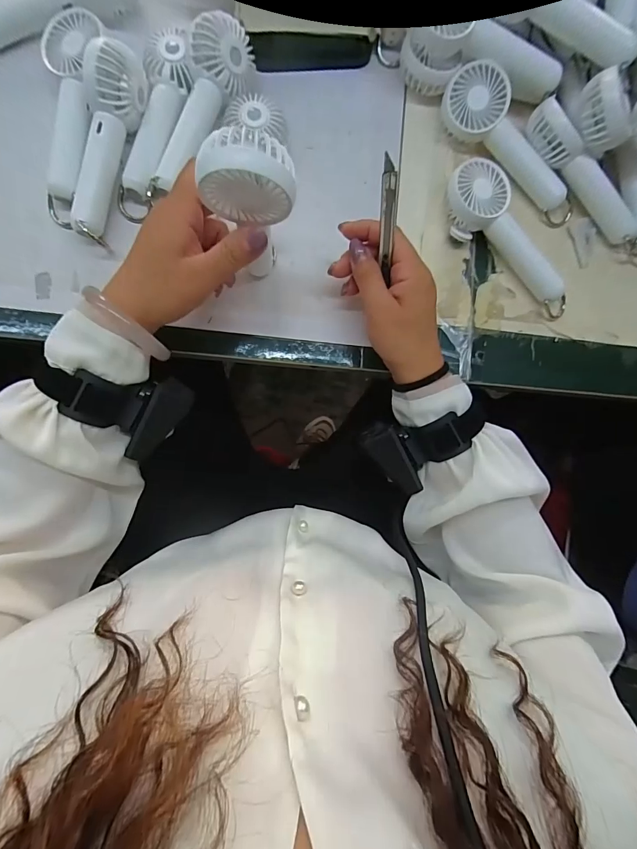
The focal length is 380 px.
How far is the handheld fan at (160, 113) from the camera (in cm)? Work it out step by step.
Endpoints: (174, 27), (137, 224)
Actual size ≈ 17.5 cm
Size in pixels = √((174 - 137)² + (224 - 27)²) = 200 px
Depth = focal length · actual size / size in pixels = 380 · 17.5 / 200 = 33.2 cm
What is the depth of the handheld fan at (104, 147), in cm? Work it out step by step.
Endpoints: (118, 40), (101, 245)
Actual size ≈ 16.9 cm
Size in pixels = √((118 - 101)² + (245 - 40)²) = 206 px
Depth = focal length · actual size / size in pixels = 380 · 16.9 / 206 = 31.2 cm
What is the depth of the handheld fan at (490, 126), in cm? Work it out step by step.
Endpoints: (465, 64), (543, 213)
Actual size ≈ 15.7 cm
Size in pixels = √((543 - 465)² + (213 - 64)²) = 168 px
Depth = focal length · actual size / size in pixels = 380 · 15.7 / 168 = 35.5 cm
